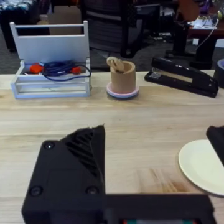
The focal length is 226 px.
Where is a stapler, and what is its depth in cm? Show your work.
Location: (182, 76)
Opposite edges: (152, 68), (218, 86)
Apparent span = sqrt((218 - 152)^2 + (86 - 68)^2) = 68 px
Real span ≈ 16.8 cm
Depth = focal length * real span / apparent span = 226 * 16.8 / 68 = 55.8 cm
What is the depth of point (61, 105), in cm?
52.7
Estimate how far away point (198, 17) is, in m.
1.43
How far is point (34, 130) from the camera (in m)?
0.45
